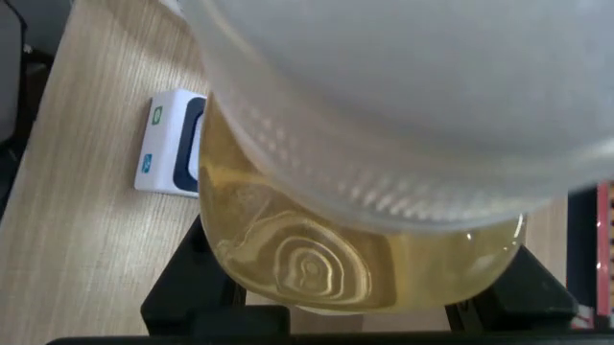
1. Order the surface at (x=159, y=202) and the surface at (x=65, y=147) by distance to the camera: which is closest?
the surface at (x=65, y=147)
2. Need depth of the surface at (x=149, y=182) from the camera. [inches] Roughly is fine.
~11 in
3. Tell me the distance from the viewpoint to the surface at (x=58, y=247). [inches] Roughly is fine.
~10 in
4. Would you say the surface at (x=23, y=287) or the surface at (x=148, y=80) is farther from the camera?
the surface at (x=148, y=80)
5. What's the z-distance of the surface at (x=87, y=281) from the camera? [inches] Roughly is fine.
~11 in
